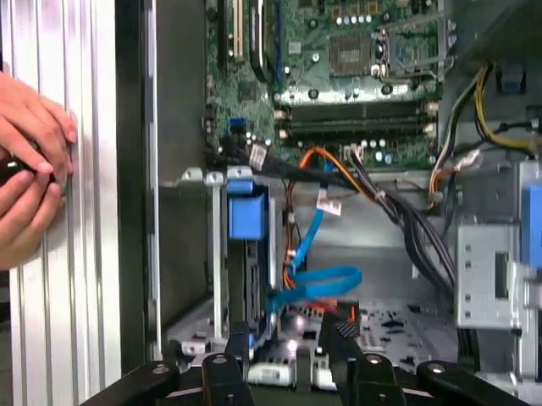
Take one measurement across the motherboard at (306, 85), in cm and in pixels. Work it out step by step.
True span ~ 24.7 cm
Edges: (206, 85), (440, 85)
Span in pixels = 440 - 206 = 234 px
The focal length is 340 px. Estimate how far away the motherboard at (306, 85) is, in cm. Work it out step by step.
Distance = focal length * true span / span in pixels = 340 * 24.7 / 234 = 35.9 cm
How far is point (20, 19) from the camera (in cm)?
44.6
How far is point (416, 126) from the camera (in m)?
0.327
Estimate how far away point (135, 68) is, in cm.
22.3
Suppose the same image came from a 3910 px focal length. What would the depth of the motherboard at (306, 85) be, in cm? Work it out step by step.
Distance = focal length * true span / span in pixels = 3910 * 24.7 / 234 = 412.7 cm
